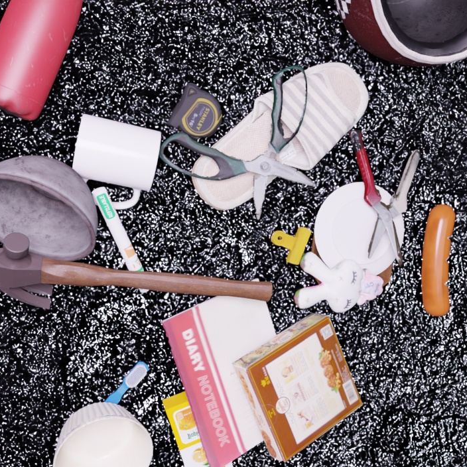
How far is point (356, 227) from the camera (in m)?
0.833
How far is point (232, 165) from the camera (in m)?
0.758
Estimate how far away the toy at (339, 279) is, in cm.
81.9
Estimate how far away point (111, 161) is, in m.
0.701
